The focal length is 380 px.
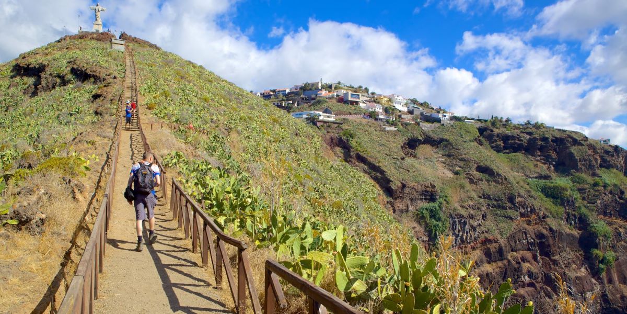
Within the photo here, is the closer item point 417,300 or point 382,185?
point 417,300

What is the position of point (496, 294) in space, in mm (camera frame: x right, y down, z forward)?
(1654, 1243, 3441)

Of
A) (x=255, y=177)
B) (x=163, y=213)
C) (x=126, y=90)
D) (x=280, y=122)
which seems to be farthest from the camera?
(x=280, y=122)

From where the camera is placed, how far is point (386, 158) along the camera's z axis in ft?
192

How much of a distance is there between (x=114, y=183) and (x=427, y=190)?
49.4 metres

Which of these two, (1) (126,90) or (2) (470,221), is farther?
(2) (470,221)

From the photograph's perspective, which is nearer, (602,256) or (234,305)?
(234,305)

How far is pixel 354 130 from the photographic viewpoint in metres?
62.3

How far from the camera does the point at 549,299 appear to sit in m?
50.4

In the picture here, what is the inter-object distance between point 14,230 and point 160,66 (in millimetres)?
35807

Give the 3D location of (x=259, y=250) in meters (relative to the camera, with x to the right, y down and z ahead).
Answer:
(-0.78, 1.35, 5.52)

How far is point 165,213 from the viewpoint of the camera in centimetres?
888

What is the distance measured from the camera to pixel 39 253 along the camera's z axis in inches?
213

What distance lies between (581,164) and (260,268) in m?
91.3

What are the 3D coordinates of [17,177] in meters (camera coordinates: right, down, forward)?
(-6.75, 0.46, 8.69)

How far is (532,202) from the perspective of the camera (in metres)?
61.4

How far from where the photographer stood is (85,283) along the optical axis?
3.12 m

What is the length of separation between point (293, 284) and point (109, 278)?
3.22 m

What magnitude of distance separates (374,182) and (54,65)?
35746 mm

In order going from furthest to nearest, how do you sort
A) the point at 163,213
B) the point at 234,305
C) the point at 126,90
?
the point at 126,90
the point at 163,213
the point at 234,305

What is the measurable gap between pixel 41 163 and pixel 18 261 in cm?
608

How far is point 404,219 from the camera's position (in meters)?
48.3

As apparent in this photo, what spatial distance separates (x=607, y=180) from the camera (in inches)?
2928
